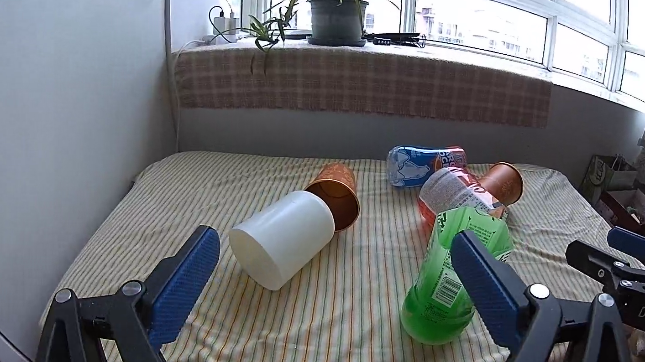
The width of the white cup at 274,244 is 0.065 meters.
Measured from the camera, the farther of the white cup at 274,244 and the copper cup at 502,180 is the copper cup.
